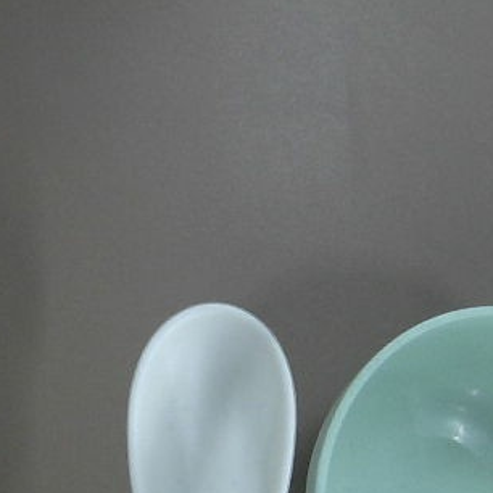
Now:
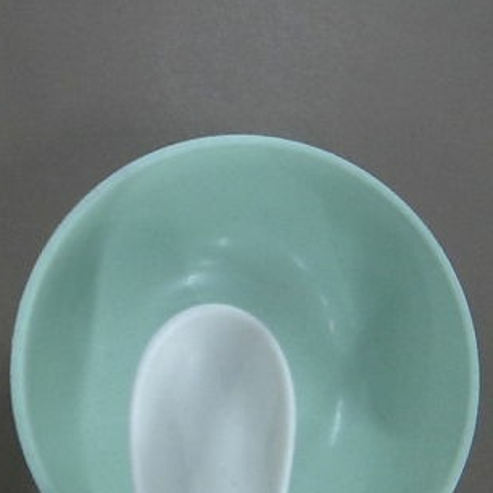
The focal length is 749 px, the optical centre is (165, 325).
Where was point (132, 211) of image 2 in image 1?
[404, 371]
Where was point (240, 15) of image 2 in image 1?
[457, 183]
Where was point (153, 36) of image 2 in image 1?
[386, 203]
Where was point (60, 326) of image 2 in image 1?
[336, 468]
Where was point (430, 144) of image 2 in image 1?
out of view
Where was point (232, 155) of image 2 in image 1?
out of view
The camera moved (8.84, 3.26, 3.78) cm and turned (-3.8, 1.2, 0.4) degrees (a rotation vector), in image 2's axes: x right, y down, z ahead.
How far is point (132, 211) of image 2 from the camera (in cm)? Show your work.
In image 1: (404, 371)
Lens distortion: small
With the camera's turn undone = (404, 371) rotated by (3.8, -1.2, -0.4) degrees = (387, 320)
Shift in x = 387 − 132 = 255 px
Pixels from centre = 387 − 165 = 222 px
Depth = (focal length × move right − pixels from centre × move ahead) / shift = (749 × 8.84 − 222 × 3.78) / 255 = (6621.16 − 839.16) / 255 = 5782 / 255 = 22.7 cm
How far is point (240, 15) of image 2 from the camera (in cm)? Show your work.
In image 1: (457, 183)
Lens distortion: small
With the camera's turn undone = (457, 183) rotated by (3.8, -1.2, -0.4) degrees = (442, 130)
Shift in x = 442 − 240 = 202 px
Pixels from centre = 442 − 165 = 277 px
Depth = (focal length × move right − pixels from centre × move ahead) / shift = (749 × 8.84 − 277 × 3.78) / 202 = (6621.16 − 1047.06) / 202 = 5574.1 / 202 = 27.6 cm
